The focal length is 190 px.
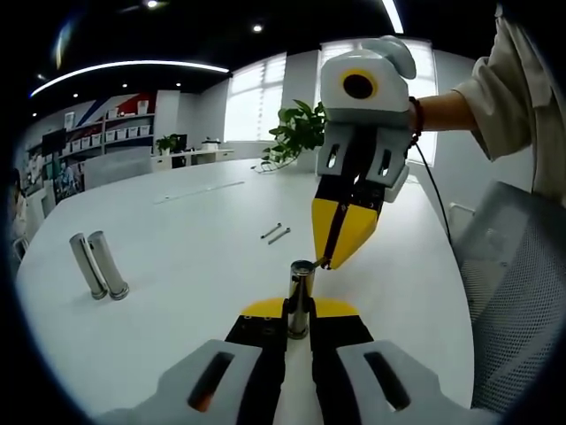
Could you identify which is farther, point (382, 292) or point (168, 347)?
point (382, 292)

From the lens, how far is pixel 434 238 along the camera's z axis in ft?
0.94

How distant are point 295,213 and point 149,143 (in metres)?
5.20

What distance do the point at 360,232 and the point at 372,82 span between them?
111 mm

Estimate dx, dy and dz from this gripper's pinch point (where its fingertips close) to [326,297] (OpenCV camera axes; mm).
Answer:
(25, 16, 44)

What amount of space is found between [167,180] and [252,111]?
10.811ft

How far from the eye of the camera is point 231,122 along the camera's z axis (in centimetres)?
363.1

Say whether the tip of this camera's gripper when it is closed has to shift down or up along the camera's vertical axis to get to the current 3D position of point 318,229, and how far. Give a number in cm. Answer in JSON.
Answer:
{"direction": "up", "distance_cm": 4.8}

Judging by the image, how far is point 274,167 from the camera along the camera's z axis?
0.89m

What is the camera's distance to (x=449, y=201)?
1736mm

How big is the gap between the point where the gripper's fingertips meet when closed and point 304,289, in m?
0.03

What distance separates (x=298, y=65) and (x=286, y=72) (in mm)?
246

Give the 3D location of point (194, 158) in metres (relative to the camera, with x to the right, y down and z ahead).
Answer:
(-2.095, -1.189, 3.319)

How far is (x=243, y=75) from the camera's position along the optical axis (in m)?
3.14

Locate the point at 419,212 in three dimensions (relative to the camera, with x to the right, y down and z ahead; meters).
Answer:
(0.342, -0.011, 0.437)

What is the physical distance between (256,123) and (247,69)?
4.721 feet

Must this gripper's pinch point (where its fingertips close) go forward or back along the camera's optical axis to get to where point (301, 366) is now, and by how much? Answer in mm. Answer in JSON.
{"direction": "back", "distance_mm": 21}

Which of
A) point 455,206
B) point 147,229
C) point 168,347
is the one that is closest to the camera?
point 168,347

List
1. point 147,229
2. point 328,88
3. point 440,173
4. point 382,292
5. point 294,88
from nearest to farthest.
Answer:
point 328,88 < point 382,292 < point 147,229 < point 440,173 < point 294,88

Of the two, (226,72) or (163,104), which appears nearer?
(226,72)

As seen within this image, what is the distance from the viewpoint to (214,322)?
0.12 m

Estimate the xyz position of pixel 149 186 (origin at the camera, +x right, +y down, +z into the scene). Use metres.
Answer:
(-0.503, -0.102, 0.495)

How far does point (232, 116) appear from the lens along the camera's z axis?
357.6cm

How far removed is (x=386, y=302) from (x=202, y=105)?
18.625 ft

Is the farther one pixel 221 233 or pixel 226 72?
pixel 226 72

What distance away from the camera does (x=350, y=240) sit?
0.424 feet

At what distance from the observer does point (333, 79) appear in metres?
0.11
